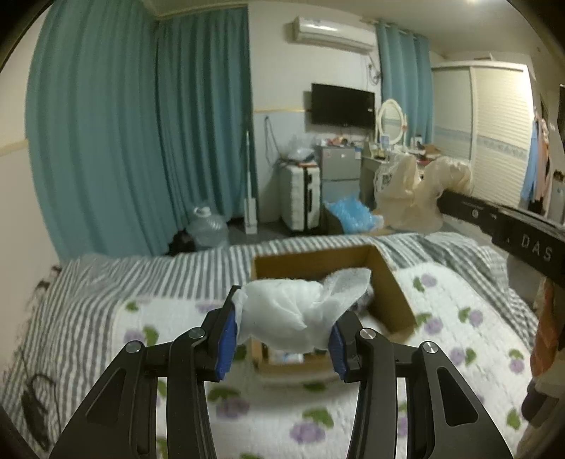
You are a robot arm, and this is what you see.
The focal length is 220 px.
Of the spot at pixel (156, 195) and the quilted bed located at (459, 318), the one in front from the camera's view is the quilted bed located at (459, 318).
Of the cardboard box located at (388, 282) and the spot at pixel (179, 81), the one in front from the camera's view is the cardboard box located at (388, 282).
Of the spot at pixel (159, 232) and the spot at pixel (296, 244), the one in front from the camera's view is the spot at pixel (296, 244).
